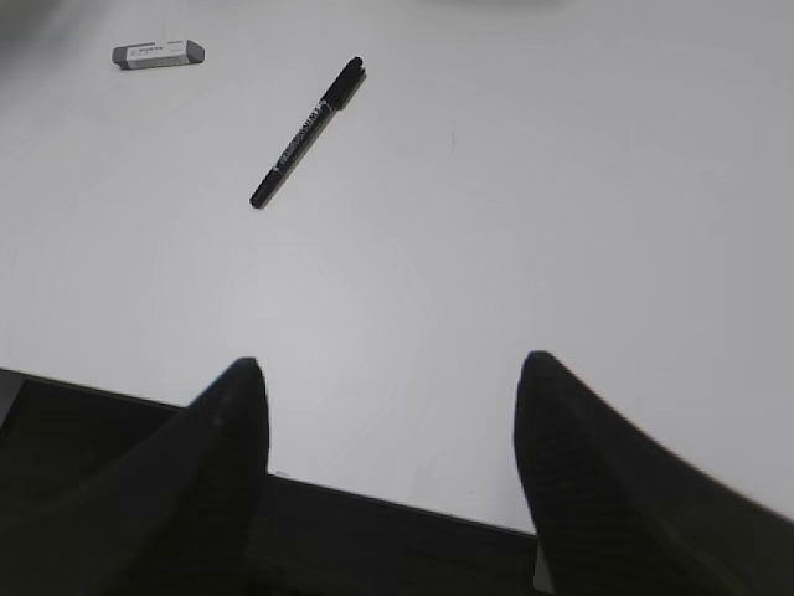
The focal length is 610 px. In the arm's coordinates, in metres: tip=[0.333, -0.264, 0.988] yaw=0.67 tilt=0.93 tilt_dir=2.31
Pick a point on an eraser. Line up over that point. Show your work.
Eraser: pixel (153, 55)
Spot straight below the gripper: (434, 580)
Gap right in the picture ≈ -0.184 m
Gap up in the picture ≈ 0.318 m
Picture right, in the arm's axes = (cos(yaw), sin(yaw)) = (cos(0.67), sin(0.67)) = (0.784, 0.621)
Picture up, in the arm's axes = (-sin(yaw), cos(yaw)) = (-0.621, 0.784)
Move = gap right × picture right + gap up × picture up = -0.184 × (0.784, 0.621) + 0.318 × (-0.621, 0.784) = (-0.342, 0.135) m
Goal = tip + move = (0.333, -0.264) + (-0.342, 0.135) = (-0.009, -0.129) m
Distance to move = √((-0.342)² + 0.135²) = 0.368 m
Lined up before moving (within 0.02 m)? 0.368 ≥ 0.02, so no
